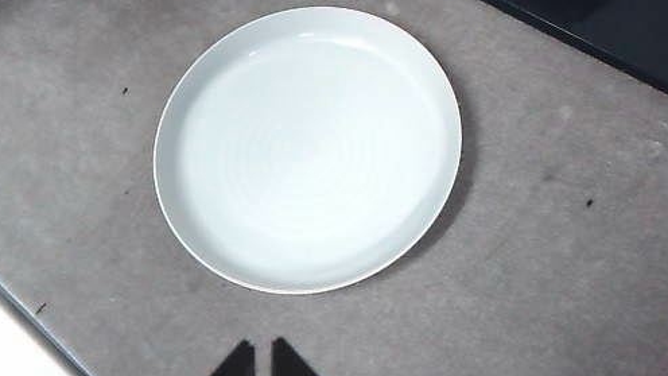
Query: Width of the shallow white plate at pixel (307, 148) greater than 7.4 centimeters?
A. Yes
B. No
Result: A. Yes
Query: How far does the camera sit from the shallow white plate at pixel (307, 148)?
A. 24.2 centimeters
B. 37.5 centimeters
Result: B. 37.5 centimeters
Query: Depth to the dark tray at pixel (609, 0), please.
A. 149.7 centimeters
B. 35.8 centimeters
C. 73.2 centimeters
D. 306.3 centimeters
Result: B. 35.8 centimeters
